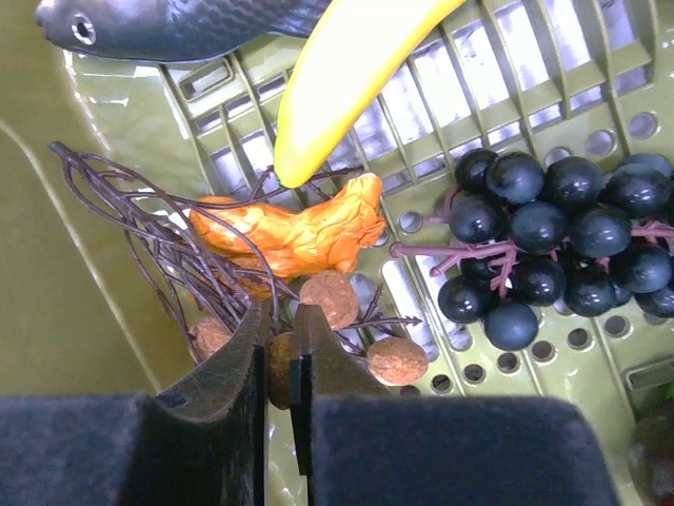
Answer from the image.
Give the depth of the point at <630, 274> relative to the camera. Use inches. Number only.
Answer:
6.6
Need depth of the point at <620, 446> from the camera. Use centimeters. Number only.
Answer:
21.5
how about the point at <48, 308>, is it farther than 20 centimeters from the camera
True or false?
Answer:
false
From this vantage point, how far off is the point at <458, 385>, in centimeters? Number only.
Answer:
21.7
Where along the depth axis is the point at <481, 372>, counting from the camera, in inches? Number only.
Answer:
8.5
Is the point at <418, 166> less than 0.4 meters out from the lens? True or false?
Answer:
true
